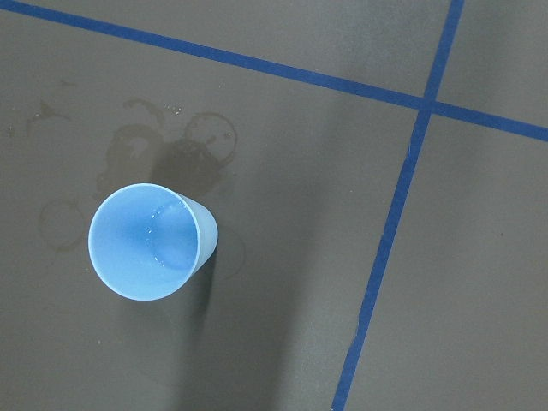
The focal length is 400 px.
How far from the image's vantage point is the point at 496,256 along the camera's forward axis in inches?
12.13

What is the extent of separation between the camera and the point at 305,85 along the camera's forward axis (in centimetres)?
32.6

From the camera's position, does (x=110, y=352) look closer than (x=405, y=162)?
No

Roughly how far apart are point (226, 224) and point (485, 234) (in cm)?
20.8

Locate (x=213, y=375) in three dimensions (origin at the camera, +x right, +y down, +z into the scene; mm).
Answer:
(-51, 146, 335)

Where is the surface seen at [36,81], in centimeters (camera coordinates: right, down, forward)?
(-21.5, -11.0, 35.5)

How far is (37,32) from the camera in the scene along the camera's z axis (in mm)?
355

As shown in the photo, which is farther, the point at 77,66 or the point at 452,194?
the point at 77,66

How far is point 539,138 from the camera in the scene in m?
0.30

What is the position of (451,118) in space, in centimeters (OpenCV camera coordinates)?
(14.0, -6.7, 31.2)

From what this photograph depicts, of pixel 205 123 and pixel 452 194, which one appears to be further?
pixel 205 123

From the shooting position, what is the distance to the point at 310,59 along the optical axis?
32.5 centimetres

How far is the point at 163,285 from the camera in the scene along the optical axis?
11.13 inches

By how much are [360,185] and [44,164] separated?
0.28m

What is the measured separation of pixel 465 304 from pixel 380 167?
127 mm

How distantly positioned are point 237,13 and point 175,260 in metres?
0.21

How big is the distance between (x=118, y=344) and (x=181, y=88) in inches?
9.04

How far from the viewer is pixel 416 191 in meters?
0.32

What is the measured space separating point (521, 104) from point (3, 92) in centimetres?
44.3

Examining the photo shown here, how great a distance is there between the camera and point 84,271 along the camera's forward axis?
0.35 metres

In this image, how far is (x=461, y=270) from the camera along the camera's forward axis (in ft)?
1.02
